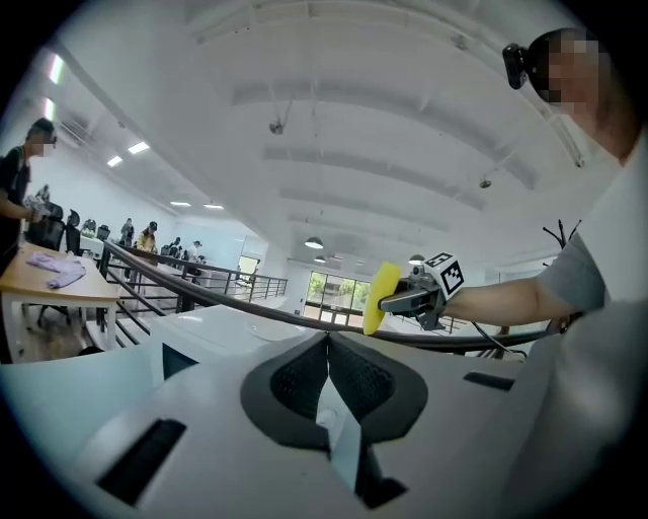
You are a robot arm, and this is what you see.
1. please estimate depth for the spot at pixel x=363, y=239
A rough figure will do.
Approx. 6.2 m
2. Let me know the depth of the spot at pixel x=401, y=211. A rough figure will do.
Approx. 4.1 m
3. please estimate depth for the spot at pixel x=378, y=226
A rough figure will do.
Approx. 5.1 m
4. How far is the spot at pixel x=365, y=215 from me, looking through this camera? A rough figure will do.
Approx. 4.7 m
